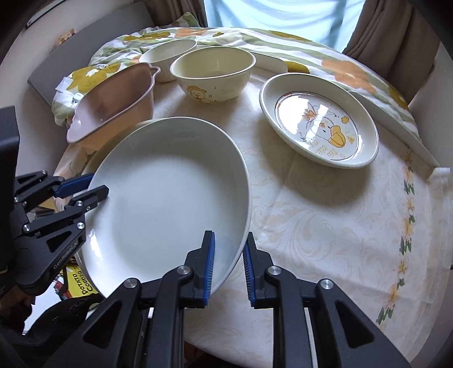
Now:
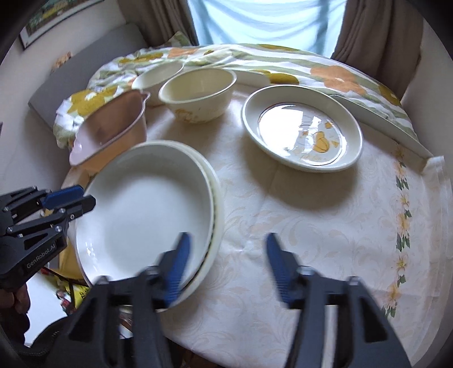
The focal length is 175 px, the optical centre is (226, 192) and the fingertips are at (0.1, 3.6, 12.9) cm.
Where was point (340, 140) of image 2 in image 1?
[356, 137]
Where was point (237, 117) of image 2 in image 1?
[252, 100]
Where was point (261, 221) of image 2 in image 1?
[276, 213]
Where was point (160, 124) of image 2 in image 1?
[169, 101]
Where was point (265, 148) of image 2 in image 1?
[284, 136]
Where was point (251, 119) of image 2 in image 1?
[269, 104]
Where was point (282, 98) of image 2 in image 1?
[300, 86]
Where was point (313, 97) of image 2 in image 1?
[332, 90]
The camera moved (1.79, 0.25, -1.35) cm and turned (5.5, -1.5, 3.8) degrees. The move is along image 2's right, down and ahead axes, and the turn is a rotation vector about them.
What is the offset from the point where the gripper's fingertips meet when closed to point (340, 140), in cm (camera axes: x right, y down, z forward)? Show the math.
In image 1: (356, 137)
Lens distortion: too large to triangulate
Depth: about 19.7 cm
Right of the camera: about 16.0 cm
Down from the camera: about -7.3 cm
From the fingertips = (right, down, depth) - fingertips = (16.0, -7.3, 19.7) - (0.1, 3.6, 12.9) = (15.9, -10.9, 6.8) cm
Between the fingers? no
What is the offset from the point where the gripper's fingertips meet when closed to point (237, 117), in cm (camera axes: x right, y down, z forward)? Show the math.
In image 1: (252, 100)
Lens distortion: too large to triangulate
Depth: about 23.4 cm
Right of the camera: about 1.6 cm
Down from the camera: about -10.8 cm
From the fingertips = (right, down, depth) - fingertips = (1.6, -10.8, 23.4) - (0.1, 3.6, 12.9) = (1.5, -14.4, 10.5) cm
Between the fingers? no
